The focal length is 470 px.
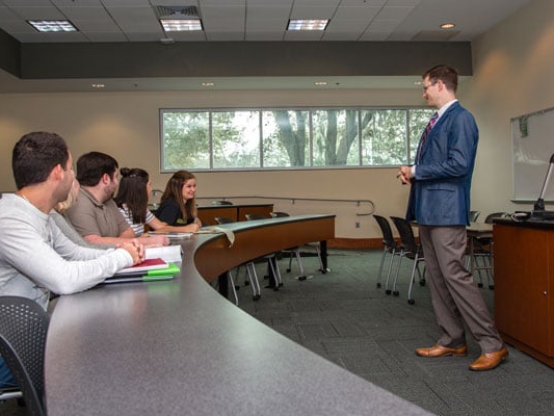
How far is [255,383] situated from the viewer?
23.7 inches

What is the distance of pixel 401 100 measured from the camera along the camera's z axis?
902cm

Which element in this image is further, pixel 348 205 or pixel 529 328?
pixel 348 205

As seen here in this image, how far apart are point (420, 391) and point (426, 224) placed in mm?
886

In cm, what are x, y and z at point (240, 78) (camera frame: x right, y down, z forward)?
(-59, -210, 766)

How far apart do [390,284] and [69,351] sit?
15.0ft

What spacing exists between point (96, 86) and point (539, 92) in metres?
6.82

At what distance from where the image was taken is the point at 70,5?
19.6 feet

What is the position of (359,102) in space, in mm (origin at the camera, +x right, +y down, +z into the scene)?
(1564, -2008, 8982)

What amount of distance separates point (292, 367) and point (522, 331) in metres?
2.60

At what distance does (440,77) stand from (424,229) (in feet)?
2.90

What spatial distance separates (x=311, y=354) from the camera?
0.68m

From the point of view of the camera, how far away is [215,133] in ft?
29.4

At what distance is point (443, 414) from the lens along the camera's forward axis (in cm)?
208

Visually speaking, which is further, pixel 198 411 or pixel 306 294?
pixel 306 294

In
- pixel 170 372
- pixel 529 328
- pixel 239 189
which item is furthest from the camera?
pixel 239 189

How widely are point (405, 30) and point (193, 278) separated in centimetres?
679

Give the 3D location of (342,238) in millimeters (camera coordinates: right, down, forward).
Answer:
(1240, 581, 8939)

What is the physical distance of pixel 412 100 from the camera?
9.02 meters

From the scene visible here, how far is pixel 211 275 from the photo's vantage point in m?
2.71

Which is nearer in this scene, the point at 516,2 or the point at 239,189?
the point at 516,2

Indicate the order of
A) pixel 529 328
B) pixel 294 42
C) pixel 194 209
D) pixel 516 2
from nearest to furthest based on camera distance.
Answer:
pixel 529 328 < pixel 194 209 < pixel 516 2 < pixel 294 42

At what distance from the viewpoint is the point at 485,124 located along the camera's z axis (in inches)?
293
